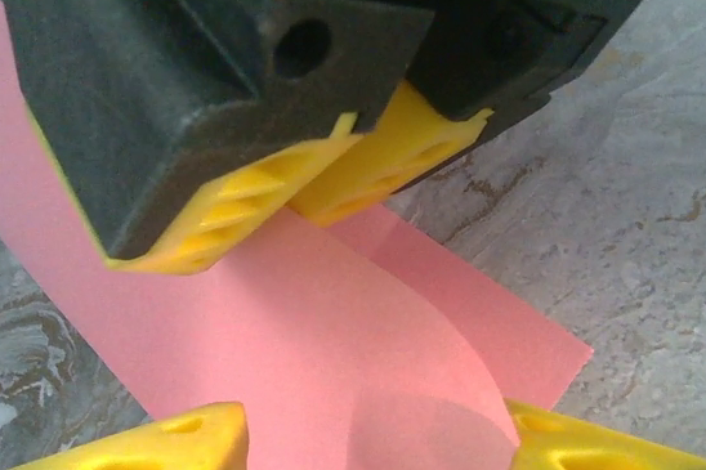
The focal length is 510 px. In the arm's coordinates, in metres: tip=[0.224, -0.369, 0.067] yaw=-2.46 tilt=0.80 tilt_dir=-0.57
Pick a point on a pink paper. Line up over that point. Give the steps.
Pink paper: at (534, 359)
Going straight down, the gripper lands at: (414, 418)
Error right in the image ~ 0.032 m
Error up in the image ~ 0.014 m
Image right, in the arm's axes = (cos(yaw), sin(yaw)) = (cos(-2.46), sin(-2.46)) = (-0.777, -0.630)
Image up, in the arm's axes = (-sin(yaw), cos(yaw)) = (0.630, -0.777)
Move = error right * image right + error up * image up = 0.032 * (-0.777, -0.630) + 0.014 * (0.630, -0.777) = (-0.016, -0.031) m
Target = tip + move = (0.224, -0.369) + (-0.016, -0.031) = (0.208, -0.400) m
Length of the move = sqrt((-0.016)**2 + (-0.031)**2) = 0.035 m
Lined up to begin with (within 0.02 m)? 0.035 >= 0.02, so no
